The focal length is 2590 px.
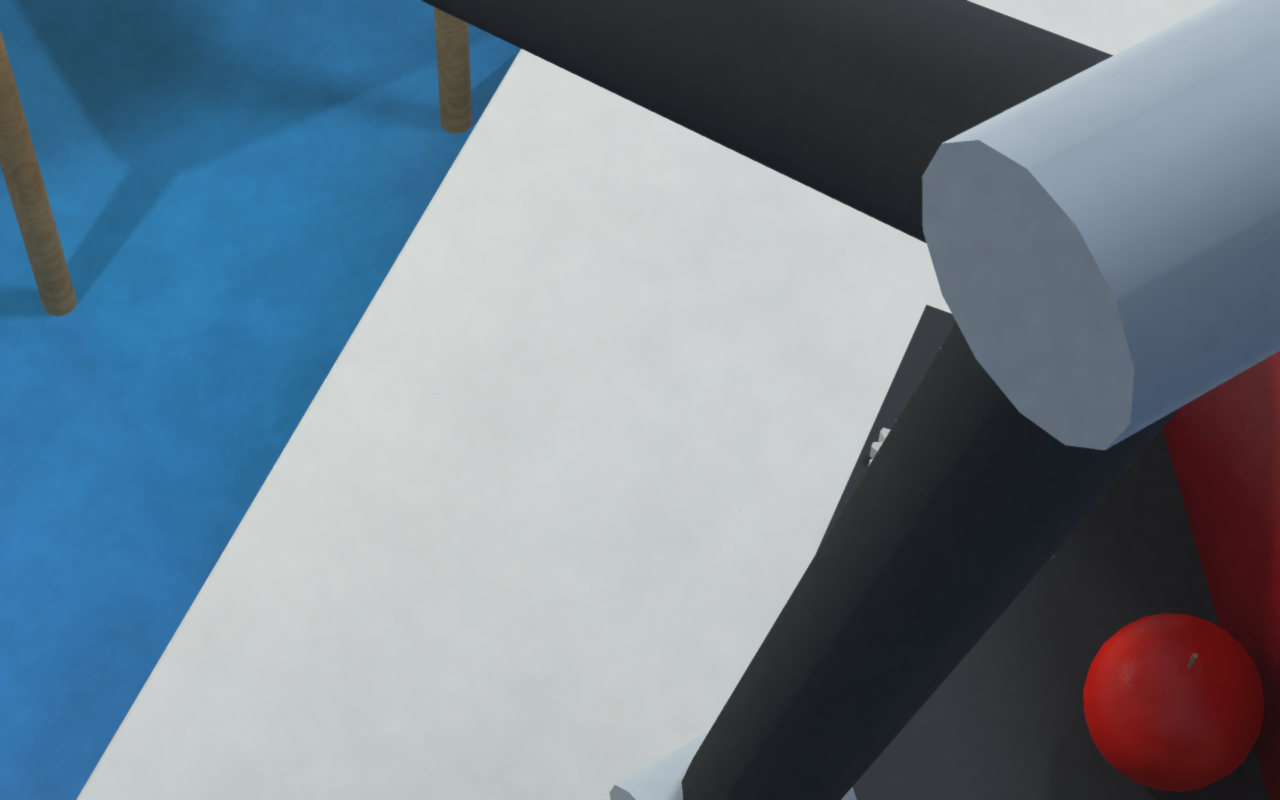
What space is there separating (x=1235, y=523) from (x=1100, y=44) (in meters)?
0.336

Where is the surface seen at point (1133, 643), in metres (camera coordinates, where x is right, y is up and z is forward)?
(0.216, -0.107, 1.134)

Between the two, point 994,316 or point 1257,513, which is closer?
point 994,316

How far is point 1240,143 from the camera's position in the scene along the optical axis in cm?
50.7

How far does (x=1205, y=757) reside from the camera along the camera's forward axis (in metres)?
1.118

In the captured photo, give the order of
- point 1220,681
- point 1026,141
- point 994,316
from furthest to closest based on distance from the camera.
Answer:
1. point 1220,681
2. point 994,316
3. point 1026,141

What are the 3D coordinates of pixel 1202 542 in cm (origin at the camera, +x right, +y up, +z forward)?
(26.6, -6.8, 122.5)

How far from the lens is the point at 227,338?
2149 millimetres

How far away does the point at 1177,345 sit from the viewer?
0.505 metres

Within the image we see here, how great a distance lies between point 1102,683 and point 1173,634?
0.123 ft

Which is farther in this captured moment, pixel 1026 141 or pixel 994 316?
pixel 994 316

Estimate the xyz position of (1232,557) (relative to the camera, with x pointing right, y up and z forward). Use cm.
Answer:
(27.1, -7.2, 118.3)

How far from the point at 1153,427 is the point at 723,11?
139 millimetres

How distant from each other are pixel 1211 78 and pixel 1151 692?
64.1cm

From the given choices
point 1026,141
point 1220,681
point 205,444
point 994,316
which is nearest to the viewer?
point 1026,141

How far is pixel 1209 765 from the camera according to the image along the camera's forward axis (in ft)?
3.680

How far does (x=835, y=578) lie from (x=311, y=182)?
5.102 ft

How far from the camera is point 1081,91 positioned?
52.0cm

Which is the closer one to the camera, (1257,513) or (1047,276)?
(1047,276)

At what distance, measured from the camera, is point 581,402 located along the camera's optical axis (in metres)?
1.269

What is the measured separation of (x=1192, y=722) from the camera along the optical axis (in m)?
1.113

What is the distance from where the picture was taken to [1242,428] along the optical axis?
115.0 cm

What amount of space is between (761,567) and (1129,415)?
28.23 inches
